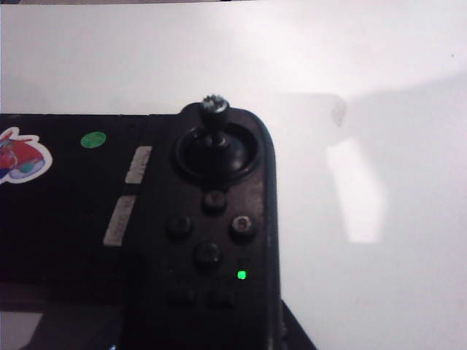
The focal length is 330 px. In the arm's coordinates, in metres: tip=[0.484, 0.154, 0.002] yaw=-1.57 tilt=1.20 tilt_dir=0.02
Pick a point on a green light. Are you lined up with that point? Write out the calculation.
Green light: pixel (240, 275)
Going straight down, the gripper lands at: (206, 303)
Error right in the image ≈ 0.011 m
Error up in the image ≈ 0.003 m
Image right, in the arm's axes = (cos(yaw), sin(yaw)) = (cos(-1.57), sin(-1.57)) = (0.001, -1.000)
Image up, in the arm's axes = (-sin(yaw), cos(yaw)) = (1.000, 0.001)
Move = error right · image right + error up · image up = 0.011 · (0.001, -1.000) + 0.003 · (1.000, 0.001) = (0.003, -0.011) m
New position = tip + move = (0.484, 0.154) + (0.003, -0.011) = (0.487, 0.143) m
Distance to move = √(0.003² + (-0.011)²) = 0.011 m
Lined up (within 0.02 m)? 0.011 < 0.02, so yes
